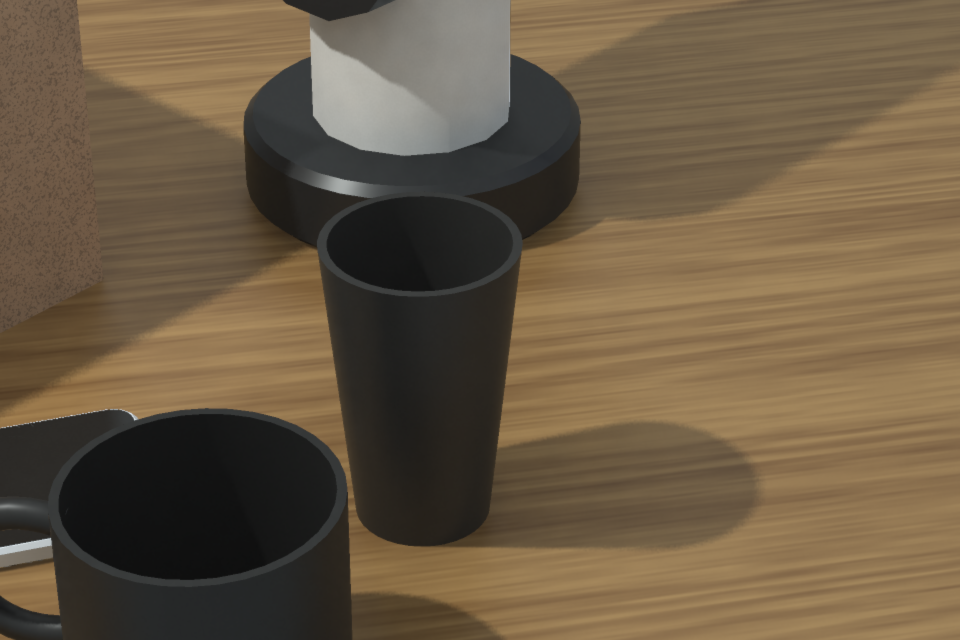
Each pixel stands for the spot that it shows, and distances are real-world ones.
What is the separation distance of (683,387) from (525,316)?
0.245 ft

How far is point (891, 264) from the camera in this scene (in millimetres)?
950

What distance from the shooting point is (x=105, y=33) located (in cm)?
112.4

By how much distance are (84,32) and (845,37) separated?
35.8 centimetres

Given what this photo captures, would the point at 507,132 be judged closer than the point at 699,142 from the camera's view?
Yes

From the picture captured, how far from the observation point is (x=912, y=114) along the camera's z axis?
1058 millimetres

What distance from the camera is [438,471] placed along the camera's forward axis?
30.55 inches

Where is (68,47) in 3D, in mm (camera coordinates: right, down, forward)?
(-151, -100, 879)

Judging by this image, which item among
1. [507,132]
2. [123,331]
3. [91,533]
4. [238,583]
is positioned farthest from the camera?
[507,132]

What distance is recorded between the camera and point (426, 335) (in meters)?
0.741

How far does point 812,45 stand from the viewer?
3.662 ft

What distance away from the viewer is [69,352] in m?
0.894

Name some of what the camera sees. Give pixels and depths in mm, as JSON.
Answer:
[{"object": "cup", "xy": [421, 356], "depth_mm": 746}]

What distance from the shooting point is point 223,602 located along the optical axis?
0.663m

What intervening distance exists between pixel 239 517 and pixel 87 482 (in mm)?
55

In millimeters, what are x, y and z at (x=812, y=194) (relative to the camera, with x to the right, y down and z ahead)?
(139, -52, 997)

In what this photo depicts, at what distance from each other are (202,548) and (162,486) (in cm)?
2.9

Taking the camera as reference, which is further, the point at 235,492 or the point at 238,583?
the point at 235,492
